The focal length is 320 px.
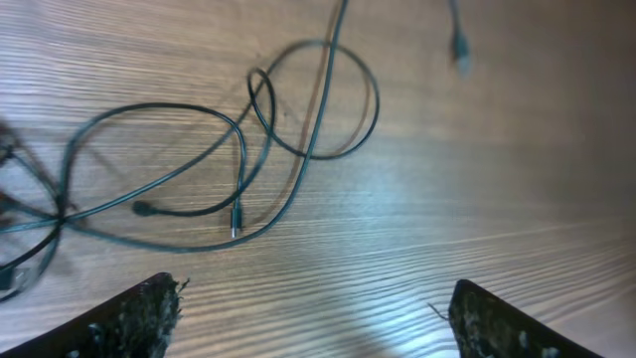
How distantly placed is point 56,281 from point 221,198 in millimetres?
119

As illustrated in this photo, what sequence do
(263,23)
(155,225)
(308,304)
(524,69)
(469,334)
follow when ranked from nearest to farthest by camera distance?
1. (469,334)
2. (155,225)
3. (263,23)
4. (308,304)
5. (524,69)

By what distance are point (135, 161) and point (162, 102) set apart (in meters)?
0.047

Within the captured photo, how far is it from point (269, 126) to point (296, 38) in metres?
0.084

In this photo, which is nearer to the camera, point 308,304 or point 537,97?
point 308,304

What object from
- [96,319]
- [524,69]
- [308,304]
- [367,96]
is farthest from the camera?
[524,69]

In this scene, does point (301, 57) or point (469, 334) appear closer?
point (469, 334)

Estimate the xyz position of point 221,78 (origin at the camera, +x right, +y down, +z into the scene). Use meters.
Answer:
(-0.078, -0.081, 0.256)

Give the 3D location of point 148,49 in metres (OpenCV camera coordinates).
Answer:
(-0.124, -0.095, 0.234)

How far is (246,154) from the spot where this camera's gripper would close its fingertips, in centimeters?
18.8

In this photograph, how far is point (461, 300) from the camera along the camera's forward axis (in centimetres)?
9.0

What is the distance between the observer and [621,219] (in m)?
0.555

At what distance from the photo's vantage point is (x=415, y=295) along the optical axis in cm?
34.9

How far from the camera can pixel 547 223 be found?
1.498ft

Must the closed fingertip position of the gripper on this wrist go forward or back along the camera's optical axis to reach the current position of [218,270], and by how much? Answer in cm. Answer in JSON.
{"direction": "forward", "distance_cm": 16.1}

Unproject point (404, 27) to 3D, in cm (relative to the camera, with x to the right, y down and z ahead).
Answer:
(9.1, -16.1, 33.9)

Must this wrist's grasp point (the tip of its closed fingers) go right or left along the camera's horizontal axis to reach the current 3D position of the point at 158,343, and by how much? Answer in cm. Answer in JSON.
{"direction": "left", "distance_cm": 4.2}

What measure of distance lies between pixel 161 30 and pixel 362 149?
0.642ft

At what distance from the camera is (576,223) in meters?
0.492

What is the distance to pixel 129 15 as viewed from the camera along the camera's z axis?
0.228 metres

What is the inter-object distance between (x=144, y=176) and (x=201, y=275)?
87mm

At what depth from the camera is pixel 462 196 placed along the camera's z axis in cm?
37.9

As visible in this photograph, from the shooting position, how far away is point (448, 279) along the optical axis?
0.371 metres

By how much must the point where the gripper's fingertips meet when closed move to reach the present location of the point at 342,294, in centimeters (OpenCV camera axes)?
(2.4, 7.6, 21.3)

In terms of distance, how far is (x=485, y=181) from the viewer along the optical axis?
15.62 inches

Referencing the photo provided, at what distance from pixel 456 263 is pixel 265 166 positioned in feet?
0.836

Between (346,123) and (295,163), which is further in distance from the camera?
(346,123)
